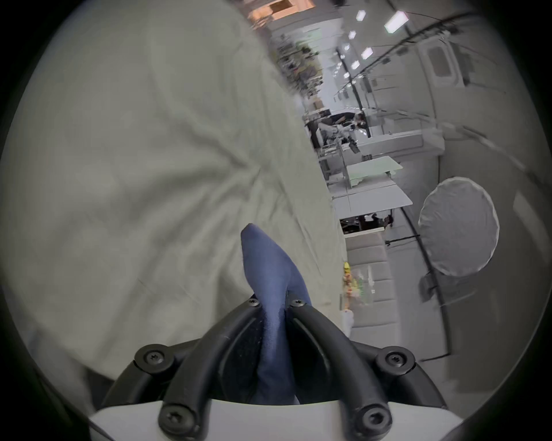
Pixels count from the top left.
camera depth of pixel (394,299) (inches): 31.1
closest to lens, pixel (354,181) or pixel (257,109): pixel (257,109)
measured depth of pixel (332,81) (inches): 186.4
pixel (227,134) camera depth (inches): 9.9
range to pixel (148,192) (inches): 5.0
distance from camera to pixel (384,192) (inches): 118.3
